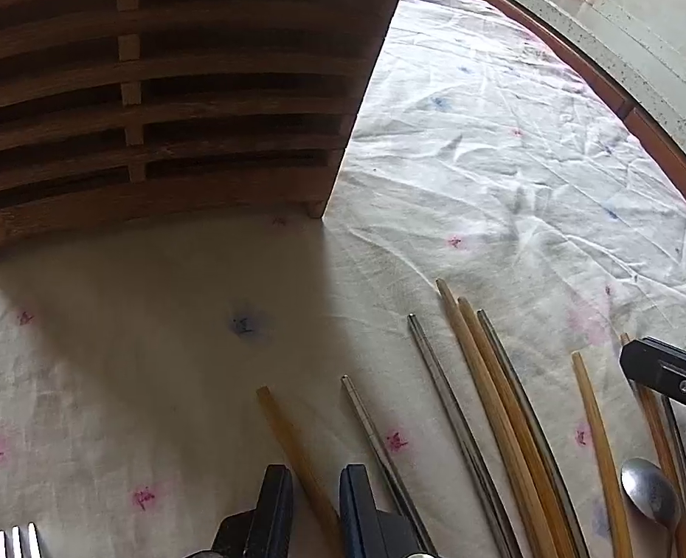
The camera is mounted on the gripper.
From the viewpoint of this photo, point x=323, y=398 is 14 cm away.
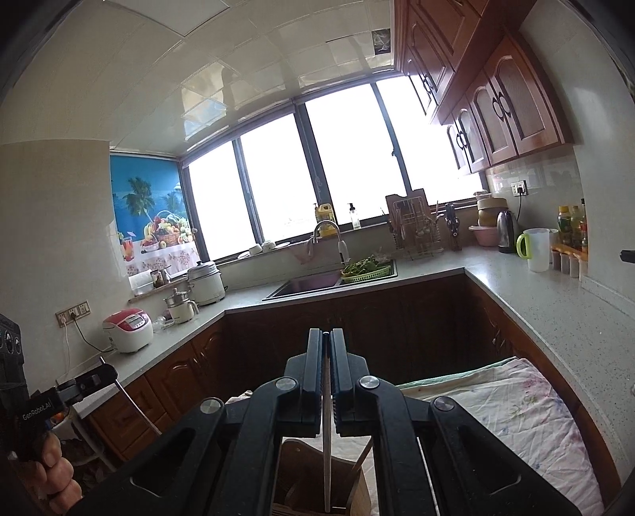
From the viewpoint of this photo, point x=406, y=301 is 120 cm away.
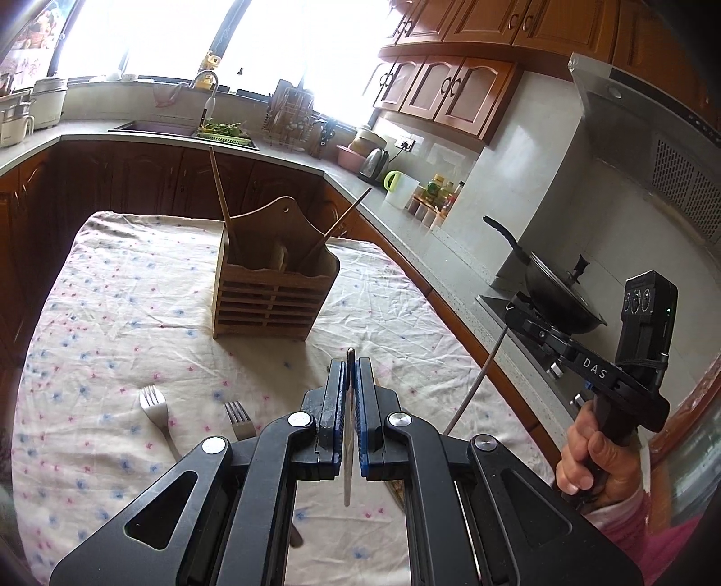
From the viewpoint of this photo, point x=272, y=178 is 127 cm away.
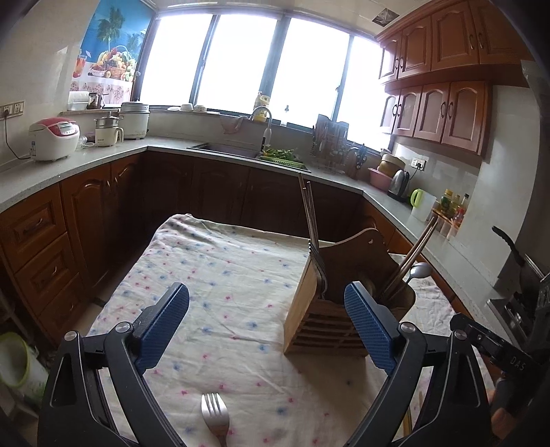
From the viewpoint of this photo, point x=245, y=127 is 162 cm away.
